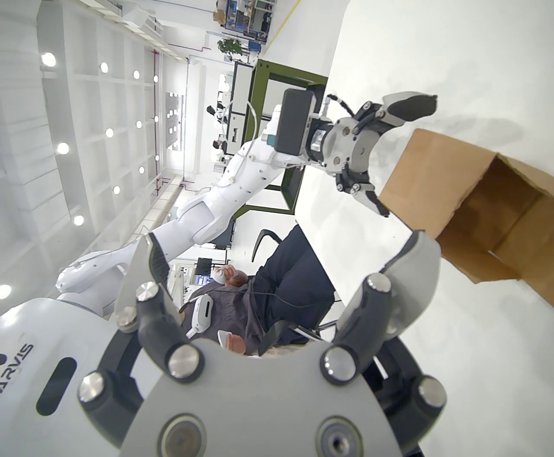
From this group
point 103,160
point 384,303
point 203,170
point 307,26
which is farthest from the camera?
point 203,170

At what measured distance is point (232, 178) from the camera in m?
0.417

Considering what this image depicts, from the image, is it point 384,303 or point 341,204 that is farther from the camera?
point 341,204

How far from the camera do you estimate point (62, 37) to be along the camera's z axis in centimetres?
312.1

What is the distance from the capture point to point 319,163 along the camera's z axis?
1.073ft

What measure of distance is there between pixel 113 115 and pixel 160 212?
2745 mm

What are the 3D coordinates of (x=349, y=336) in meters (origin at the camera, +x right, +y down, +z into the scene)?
(0.024, 0.037, 0.061)

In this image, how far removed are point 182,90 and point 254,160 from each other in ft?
23.572

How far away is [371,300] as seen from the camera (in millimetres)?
68

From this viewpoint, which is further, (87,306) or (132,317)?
(87,306)

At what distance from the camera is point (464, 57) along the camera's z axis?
0.206 m

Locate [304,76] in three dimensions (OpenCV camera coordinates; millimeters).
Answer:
(134, -559, 803)

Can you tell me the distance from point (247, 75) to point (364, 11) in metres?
1.141

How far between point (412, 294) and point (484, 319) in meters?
0.206

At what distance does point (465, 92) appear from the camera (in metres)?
0.208

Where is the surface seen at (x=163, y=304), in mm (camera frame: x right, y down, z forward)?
(-39, 32, 73)

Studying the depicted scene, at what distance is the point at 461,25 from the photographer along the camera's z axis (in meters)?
0.206

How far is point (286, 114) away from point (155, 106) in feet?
25.066

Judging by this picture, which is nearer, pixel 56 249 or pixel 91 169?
pixel 56 249

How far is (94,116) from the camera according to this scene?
4.241 metres

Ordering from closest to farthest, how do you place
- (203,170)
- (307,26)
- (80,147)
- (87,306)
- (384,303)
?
1. (384,303)
2. (87,306)
3. (307,26)
4. (80,147)
5. (203,170)

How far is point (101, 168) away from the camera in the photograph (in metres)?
4.656

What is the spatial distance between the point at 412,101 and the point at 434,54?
13.3 cm
